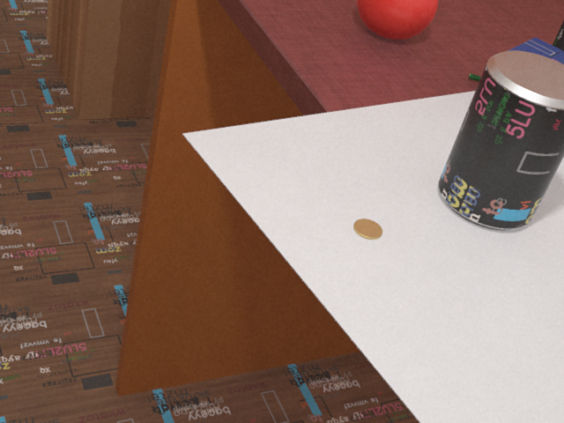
Check whether point (101,207) lies at a greater depth than the coin @ (367,229). Yep
Which object, point (475,30) or the can @ (508,142), has more distance to the camera? point (475,30)
Estimate the camera's range to point (463,159). Give it in millimetres. Leave out the unit. 584
please estimate depth for point (186,397)
Give it in millimetres. Leave out the unit. 1410
